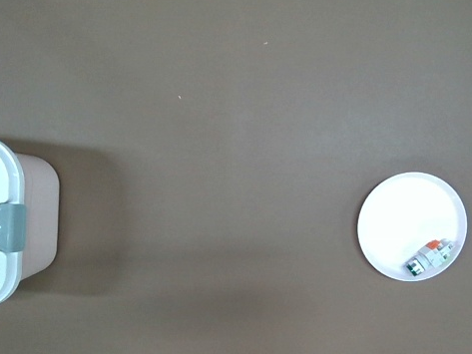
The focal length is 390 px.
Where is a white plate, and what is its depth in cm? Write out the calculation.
Location: (412, 210)
Endpoints: (357, 226), (466, 226)
Span in the image = 466 - 357 = 109 px
True span ≈ 18.4 cm
Depth = focal length × true span / span in the image = 390 × 18.4 / 109 = 65.8 cm
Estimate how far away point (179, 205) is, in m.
0.66
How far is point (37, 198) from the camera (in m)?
0.57
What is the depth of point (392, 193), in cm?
65.3
